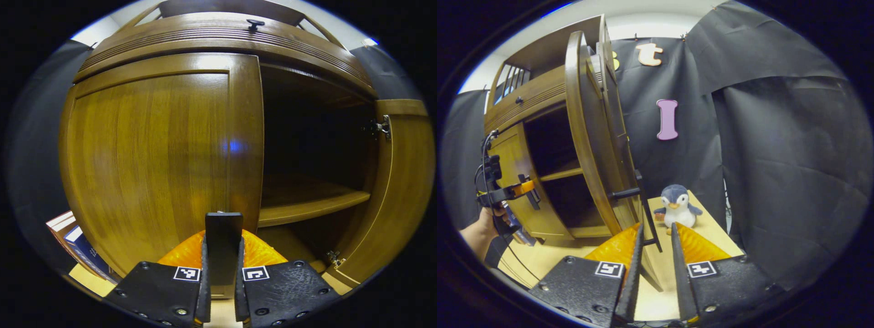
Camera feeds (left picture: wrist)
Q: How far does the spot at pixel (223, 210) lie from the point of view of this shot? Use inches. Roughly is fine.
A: 5in
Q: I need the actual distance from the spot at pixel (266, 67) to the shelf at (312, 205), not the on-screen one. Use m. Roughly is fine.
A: 0.21m
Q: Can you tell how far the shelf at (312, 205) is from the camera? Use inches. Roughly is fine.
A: 7in
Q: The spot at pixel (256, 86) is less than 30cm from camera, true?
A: Yes
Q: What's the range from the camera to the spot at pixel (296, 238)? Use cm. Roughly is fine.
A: 40cm
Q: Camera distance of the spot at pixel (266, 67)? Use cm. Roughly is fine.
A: 12cm
